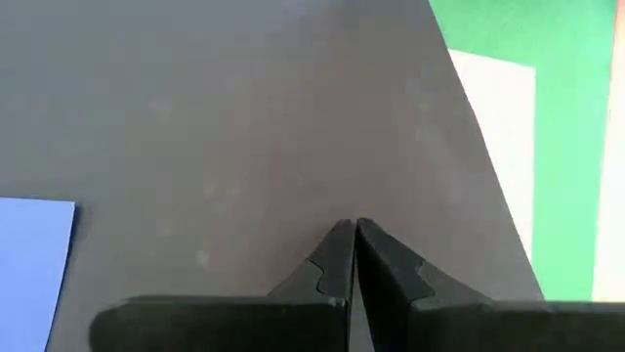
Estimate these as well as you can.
The spot at pixel (439,122) appears at a camera distance of 0.118 m.
The 3D distance between the spot at pixel (277,28) and the spot at pixel (129,162) comes to 0.070 m.
Of the spot at pixel (52,204) and the spot at pixel (561,140), the more distant from the viewpoint is the spot at pixel (561,140).
The vector from the spot at pixel (52,204) to the spot at pixel (561,140) has a length of 0.188 m.
Along the camera's viewing axis, the spot at pixel (551,171) is 0.127 m out.
The spot at pixel (129,162) lies at roughly 0.102 m from the camera.
Measured from the camera, the spot at pixel (267,205) is 0.105 m away.
